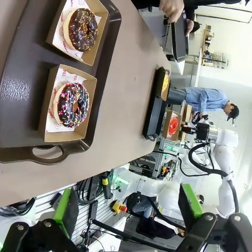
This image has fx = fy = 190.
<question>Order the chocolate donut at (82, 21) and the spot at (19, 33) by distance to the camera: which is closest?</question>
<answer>the spot at (19, 33)</answer>
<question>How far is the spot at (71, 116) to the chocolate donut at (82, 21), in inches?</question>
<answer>7 in</answer>
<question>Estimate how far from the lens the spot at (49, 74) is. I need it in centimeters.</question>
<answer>34 cm</answer>
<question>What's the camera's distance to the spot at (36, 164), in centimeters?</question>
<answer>36 cm</answer>
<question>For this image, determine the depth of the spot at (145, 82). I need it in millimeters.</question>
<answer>828 mm</answer>
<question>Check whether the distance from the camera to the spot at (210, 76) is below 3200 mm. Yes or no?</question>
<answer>no</answer>
